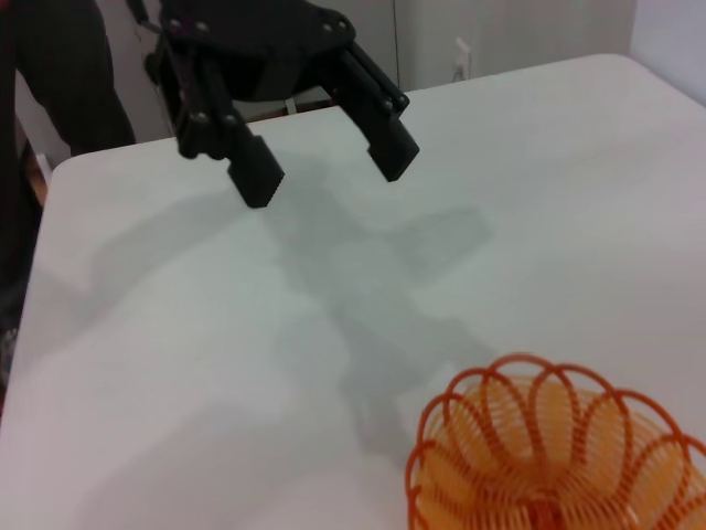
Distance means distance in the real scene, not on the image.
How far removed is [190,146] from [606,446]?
235mm

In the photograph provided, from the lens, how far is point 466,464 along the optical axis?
326 millimetres

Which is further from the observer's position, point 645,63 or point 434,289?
point 645,63

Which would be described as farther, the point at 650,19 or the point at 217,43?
the point at 650,19

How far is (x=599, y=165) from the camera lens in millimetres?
583

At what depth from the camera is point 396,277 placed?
0.48 metres

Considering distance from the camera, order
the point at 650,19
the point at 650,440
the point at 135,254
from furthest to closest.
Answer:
1. the point at 650,19
2. the point at 135,254
3. the point at 650,440

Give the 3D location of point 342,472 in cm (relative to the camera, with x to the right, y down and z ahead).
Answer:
(-1.0, 11.0, 36.2)

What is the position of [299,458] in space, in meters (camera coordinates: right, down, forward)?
(-0.034, 0.105, 0.370)

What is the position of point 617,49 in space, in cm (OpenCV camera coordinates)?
(29.9, -25.5, 78.6)

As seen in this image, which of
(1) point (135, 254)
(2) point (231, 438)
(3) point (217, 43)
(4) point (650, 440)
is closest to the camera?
(3) point (217, 43)

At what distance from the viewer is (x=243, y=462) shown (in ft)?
1.21

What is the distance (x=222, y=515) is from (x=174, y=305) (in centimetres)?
17.2

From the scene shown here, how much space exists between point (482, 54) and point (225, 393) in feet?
3.77

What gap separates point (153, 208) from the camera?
56.9 cm

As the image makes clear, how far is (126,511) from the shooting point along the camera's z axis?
35.0 centimetres

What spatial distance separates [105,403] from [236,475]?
0.10m

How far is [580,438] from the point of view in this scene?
33.0 cm

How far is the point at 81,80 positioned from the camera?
47.26 inches

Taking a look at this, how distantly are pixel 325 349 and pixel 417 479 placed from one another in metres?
0.15

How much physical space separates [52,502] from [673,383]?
35.4cm

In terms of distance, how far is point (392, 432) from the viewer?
1.247 feet

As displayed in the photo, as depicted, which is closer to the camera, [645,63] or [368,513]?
[368,513]
